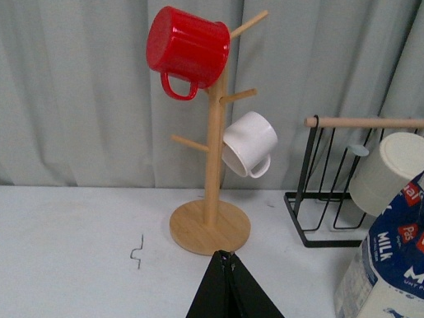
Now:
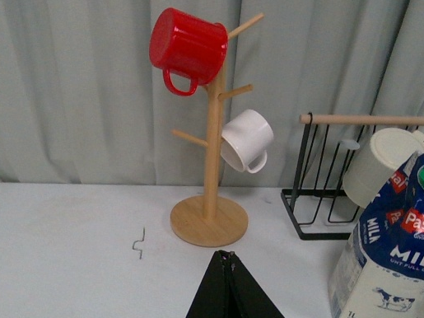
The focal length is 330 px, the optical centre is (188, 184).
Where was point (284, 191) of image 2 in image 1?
[287, 194]
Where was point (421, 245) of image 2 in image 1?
out of view
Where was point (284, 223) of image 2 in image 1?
[288, 229]
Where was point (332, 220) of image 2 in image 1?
[337, 226]
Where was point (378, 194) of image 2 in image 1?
[389, 206]
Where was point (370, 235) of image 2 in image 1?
[382, 251]
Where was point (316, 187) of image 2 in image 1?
[321, 190]
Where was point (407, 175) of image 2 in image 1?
[423, 188]
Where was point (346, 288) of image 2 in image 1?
[354, 305]
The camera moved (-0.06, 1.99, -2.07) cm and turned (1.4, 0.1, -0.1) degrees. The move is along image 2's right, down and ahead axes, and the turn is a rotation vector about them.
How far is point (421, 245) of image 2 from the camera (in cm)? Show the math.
In image 1: out of view, so can't triangulate
Estimated depth: about 27.2 cm
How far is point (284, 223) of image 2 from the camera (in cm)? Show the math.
In image 1: (288, 229)
Lens distortion: small
Corrected for the turn = (288, 229) rotated by (-1.4, -0.1, 0.1) degrees = (288, 237)
Disparity in y = 237 - 223 = 14 px
Pixels from centre = 237 - 184 = 53 px
Depth = (focal length * move down - pixels from centre * move ahead) / disparity = (330 * 1.99 - 53 * (-2.07)) / 14 = (656.7 - (-109.71)) / 14 = 766.41 / 14 = 54.7 cm
